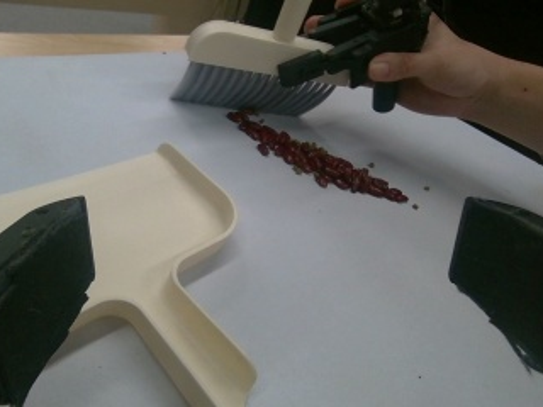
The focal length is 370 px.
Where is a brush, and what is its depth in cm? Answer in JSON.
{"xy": [238, 51], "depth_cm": 30.9}
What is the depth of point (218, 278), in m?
0.22
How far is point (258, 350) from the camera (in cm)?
19.3
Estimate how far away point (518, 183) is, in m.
0.46
